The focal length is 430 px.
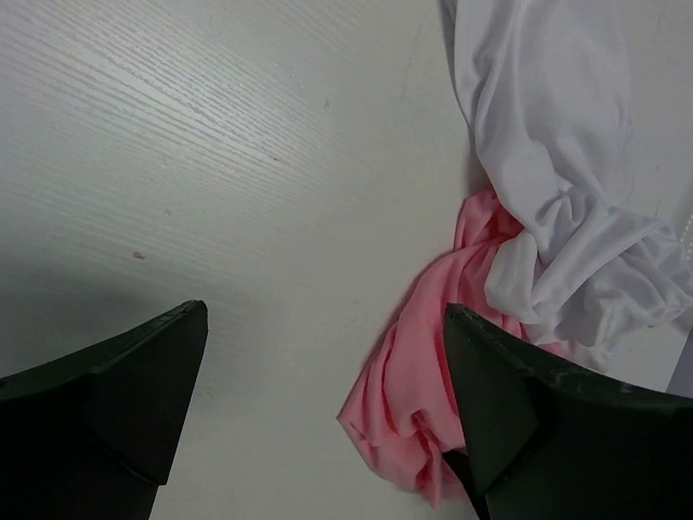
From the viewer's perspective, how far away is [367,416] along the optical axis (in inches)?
14.04

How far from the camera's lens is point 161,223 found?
246mm

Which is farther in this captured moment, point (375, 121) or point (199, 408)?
point (375, 121)

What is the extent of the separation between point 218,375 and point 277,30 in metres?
0.22

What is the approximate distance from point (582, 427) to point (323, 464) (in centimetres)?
32.4

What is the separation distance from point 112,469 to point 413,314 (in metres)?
0.29

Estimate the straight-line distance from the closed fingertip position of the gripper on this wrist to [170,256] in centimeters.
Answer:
14.1

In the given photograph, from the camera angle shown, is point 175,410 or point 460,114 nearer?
point 175,410

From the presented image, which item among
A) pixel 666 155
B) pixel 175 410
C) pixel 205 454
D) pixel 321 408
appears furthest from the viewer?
pixel 666 155

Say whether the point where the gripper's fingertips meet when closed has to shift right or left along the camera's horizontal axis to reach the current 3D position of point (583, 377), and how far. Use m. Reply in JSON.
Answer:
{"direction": "right", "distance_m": 0.053}

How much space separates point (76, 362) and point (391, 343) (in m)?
0.29

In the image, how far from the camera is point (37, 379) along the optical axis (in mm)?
80

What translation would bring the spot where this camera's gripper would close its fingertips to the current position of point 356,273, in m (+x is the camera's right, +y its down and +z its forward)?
(0.019, -0.010, 0.177)

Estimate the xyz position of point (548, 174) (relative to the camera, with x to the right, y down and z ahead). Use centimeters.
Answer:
(19.2, -8.2, 38.6)

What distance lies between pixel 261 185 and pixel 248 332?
0.323 ft

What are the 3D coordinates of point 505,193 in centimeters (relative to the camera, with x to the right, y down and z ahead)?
(14.0, -5.9, 35.5)

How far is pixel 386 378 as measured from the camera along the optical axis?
353mm

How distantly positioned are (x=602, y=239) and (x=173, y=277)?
0.34 meters

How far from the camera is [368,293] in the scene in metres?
0.34

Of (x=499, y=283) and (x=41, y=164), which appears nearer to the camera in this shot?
(x=41, y=164)

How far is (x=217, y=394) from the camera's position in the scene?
0.29 metres

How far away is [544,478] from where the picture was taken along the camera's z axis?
76 mm

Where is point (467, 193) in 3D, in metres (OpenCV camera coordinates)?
(0.112, -0.061, 0.368)

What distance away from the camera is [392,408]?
1.167 ft

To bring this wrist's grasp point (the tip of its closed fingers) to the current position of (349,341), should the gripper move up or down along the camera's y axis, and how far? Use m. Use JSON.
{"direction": "down", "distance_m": 0.045}

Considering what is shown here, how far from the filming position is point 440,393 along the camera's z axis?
349mm

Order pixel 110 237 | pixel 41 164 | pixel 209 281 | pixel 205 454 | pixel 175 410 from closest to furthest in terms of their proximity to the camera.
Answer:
pixel 175 410, pixel 41 164, pixel 110 237, pixel 209 281, pixel 205 454
